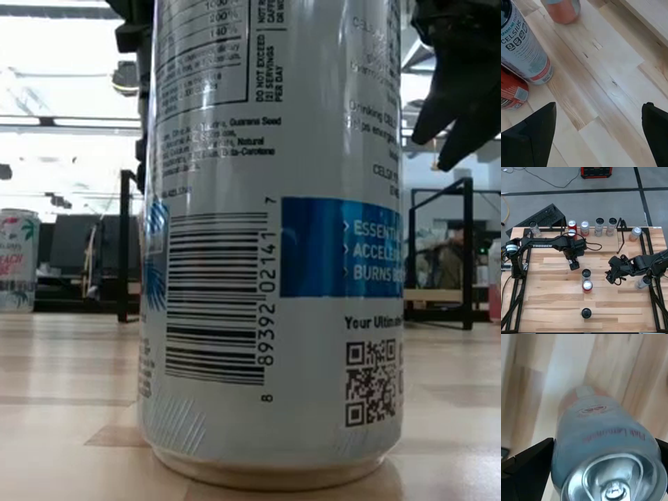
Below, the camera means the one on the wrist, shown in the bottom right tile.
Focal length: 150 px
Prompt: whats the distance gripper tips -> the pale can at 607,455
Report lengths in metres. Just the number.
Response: 0.042

